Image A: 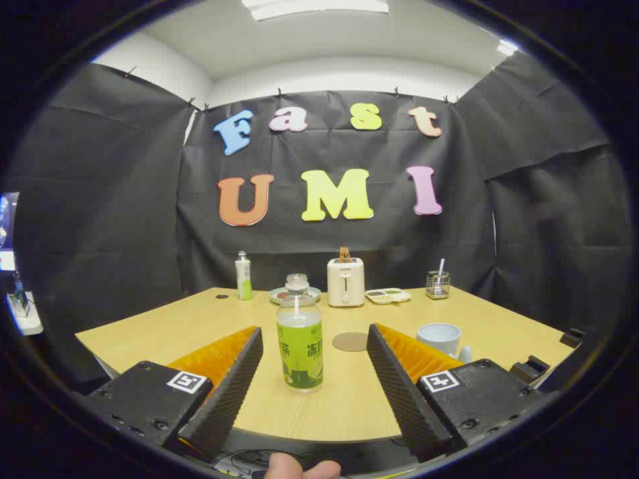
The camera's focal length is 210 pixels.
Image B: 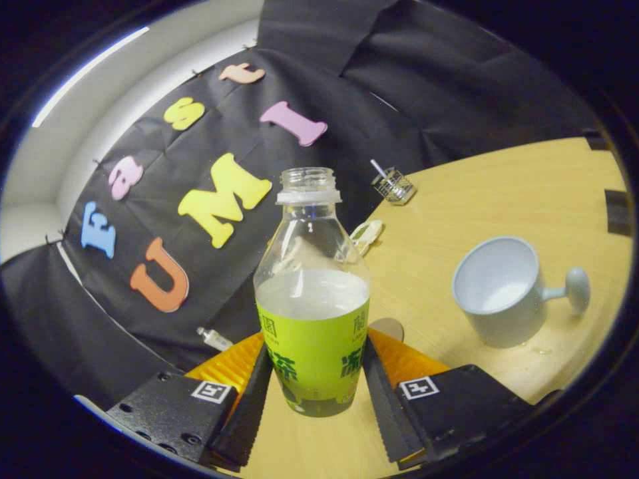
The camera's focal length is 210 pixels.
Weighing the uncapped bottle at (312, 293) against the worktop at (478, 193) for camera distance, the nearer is the uncapped bottle.
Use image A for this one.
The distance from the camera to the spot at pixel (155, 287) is 80.3 centimetres.
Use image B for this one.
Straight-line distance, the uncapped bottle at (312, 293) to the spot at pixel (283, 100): 100.7 centimetres.
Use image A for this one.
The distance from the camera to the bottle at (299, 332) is 23.4 centimetres.
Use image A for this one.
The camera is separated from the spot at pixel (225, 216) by 102.4 centimetres.
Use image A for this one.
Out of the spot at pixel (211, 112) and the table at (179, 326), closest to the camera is the table at (179, 326).
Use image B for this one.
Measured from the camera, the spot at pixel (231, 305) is 76.3 centimetres away.
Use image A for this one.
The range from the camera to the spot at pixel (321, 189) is 102.4 centimetres.
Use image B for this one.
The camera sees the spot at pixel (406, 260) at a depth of 38.5 centimetres.
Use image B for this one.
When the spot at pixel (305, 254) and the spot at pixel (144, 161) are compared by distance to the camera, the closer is the spot at pixel (305, 254).
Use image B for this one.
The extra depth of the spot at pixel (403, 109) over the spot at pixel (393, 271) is 37.3 centimetres.
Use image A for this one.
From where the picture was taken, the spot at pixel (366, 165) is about 102.3 centimetres away.
